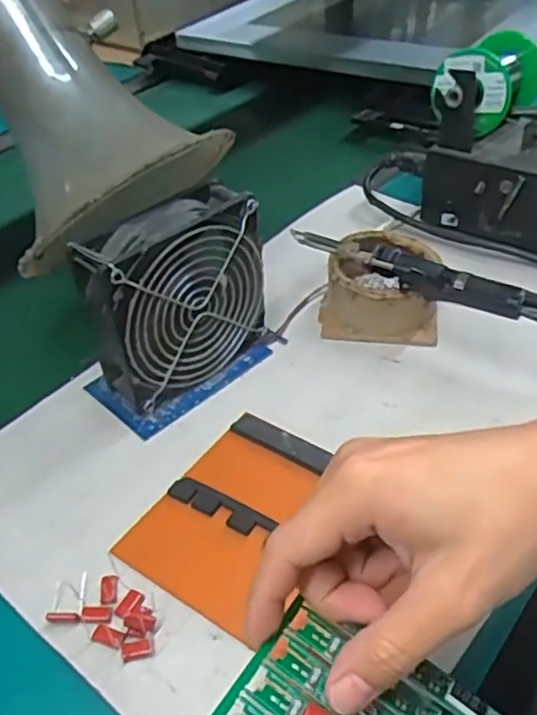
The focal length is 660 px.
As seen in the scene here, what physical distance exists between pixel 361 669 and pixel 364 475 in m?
0.072

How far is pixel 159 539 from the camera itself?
0.382 m

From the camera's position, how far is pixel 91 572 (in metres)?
0.364

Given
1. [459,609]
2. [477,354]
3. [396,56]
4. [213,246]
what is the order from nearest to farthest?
1. [459,609]
2. [213,246]
3. [477,354]
4. [396,56]

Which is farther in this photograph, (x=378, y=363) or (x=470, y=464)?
(x=378, y=363)

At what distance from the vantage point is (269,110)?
2.905ft

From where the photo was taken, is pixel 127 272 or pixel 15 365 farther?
pixel 15 365

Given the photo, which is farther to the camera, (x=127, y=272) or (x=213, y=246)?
(x=213, y=246)

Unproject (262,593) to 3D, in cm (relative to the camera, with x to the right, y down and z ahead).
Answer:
(-0.3, 9.4, 25.9)

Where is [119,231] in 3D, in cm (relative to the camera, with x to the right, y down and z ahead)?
(-9.1, -7.6, 41.1)

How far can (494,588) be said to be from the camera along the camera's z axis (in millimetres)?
235

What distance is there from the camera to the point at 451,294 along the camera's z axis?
1.503ft

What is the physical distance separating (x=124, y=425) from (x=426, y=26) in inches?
33.81

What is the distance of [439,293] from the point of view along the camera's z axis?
0.462 metres

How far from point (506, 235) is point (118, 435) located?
1.187 ft

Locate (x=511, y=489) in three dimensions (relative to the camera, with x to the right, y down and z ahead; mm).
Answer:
(90, 49, 244)

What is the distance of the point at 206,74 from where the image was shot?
3.006 ft

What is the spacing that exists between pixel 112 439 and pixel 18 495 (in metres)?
0.069

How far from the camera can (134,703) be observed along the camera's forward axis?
31.2 centimetres

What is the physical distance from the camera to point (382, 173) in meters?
0.656

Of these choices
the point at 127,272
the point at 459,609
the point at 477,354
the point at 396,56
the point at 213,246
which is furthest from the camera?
the point at 396,56

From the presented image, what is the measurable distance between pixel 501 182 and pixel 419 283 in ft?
0.486

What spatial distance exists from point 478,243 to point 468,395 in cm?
17.5
